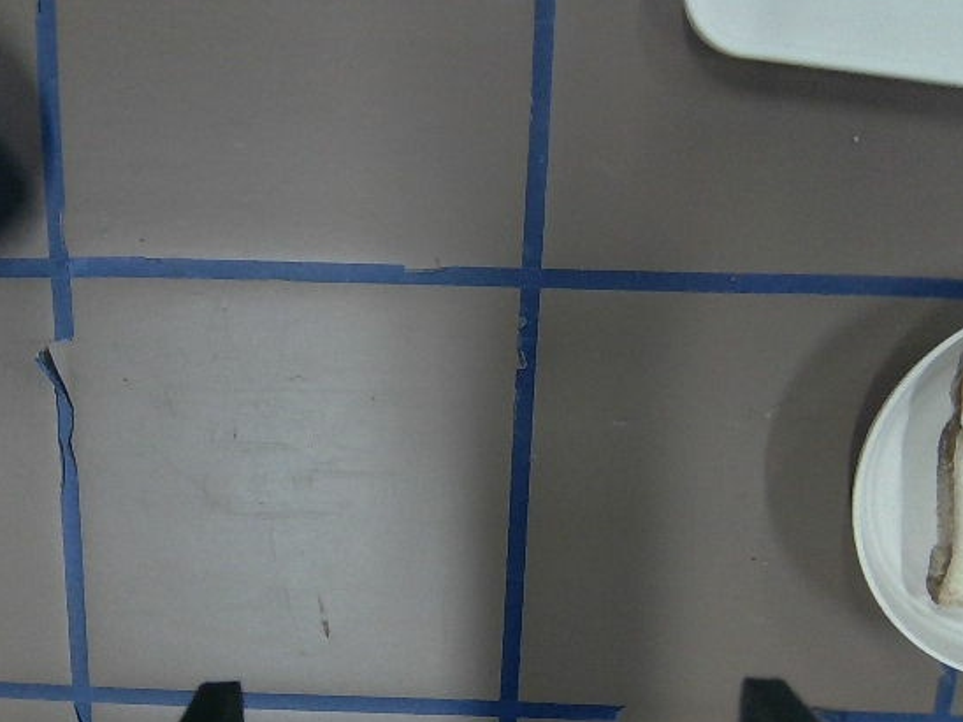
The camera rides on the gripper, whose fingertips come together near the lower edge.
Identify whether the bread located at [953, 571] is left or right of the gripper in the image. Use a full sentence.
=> The bread located at [953, 571] is positioned to the gripper's right.
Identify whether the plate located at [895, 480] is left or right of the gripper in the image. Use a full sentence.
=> The plate located at [895, 480] is positioned to the gripper's right.
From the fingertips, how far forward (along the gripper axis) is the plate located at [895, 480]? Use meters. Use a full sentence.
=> The fingertips would come level with the plate located at [895, 480] after a forward move of 0.262 m.
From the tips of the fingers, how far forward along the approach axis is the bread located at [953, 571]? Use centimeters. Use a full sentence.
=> In the gripper's forward direction, the gap from the tips to the bread located at [953, 571] measures 25.3 cm.
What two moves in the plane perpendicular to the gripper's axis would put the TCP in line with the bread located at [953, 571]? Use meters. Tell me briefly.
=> Shift 0.262 m right and 0.054 m down.
